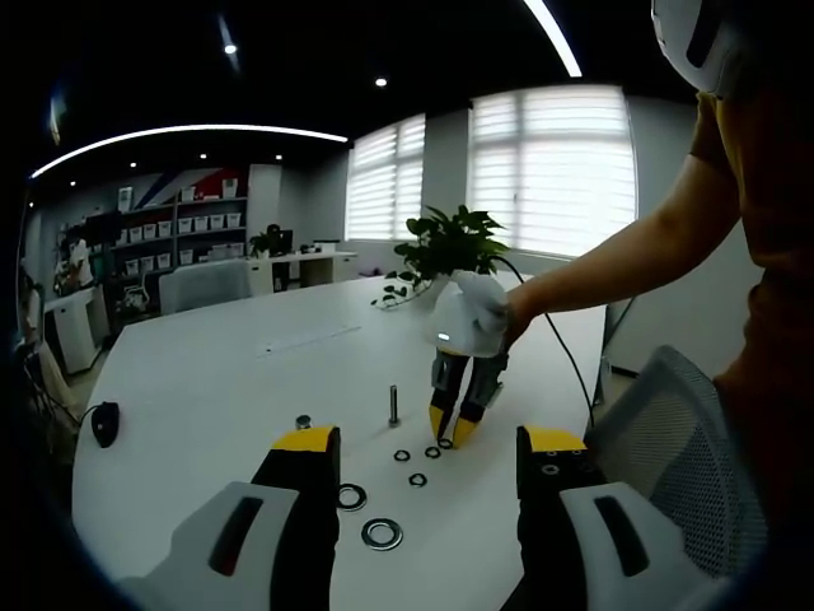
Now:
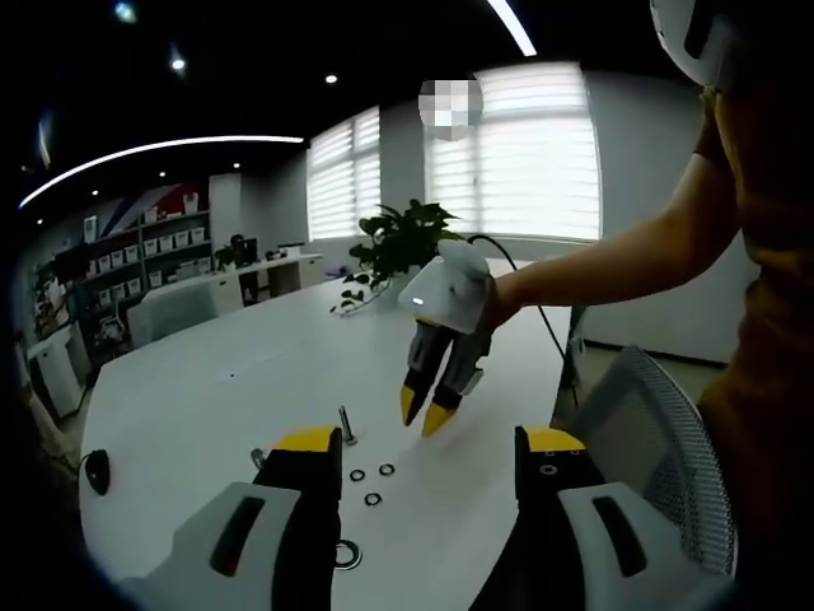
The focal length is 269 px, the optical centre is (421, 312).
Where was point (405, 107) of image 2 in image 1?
[450, 118]
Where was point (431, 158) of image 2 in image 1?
[474, 170]
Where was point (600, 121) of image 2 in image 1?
[640, 147]
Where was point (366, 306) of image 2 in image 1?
[407, 303]
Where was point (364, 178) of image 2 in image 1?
[405, 184]
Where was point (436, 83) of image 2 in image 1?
[483, 97]
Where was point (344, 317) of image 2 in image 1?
[384, 311]
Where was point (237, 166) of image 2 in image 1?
[279, 158]
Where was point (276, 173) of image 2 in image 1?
[318, 170]
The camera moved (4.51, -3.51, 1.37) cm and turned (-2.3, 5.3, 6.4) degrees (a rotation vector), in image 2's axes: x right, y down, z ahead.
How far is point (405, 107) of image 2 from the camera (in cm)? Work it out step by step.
Same point in image 1: (450, 118)
Lens distortion: too large to triangulate
Depth by eye: about 246.3 cm
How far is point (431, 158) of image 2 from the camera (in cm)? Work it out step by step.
Same point in image 1: (474, 170)
Lens distortion: too large to triangulate
Depth by eye: about 253.9 cm
